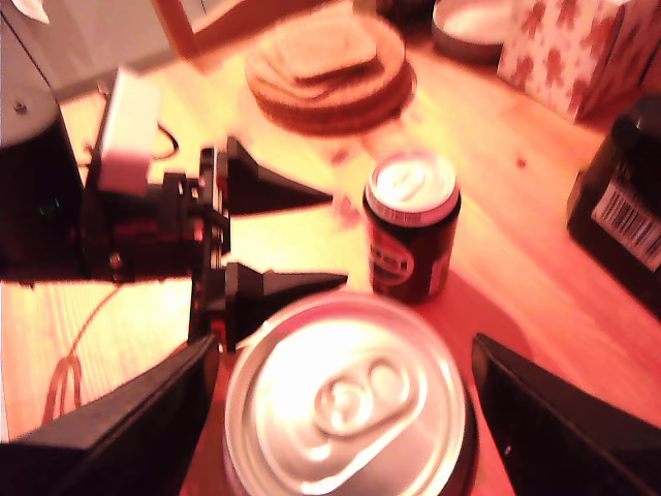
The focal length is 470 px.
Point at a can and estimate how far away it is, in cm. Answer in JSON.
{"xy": [411, 198], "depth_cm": 29.4}
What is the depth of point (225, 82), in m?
0.577
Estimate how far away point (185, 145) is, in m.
0.514
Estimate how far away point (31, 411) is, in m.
0.350
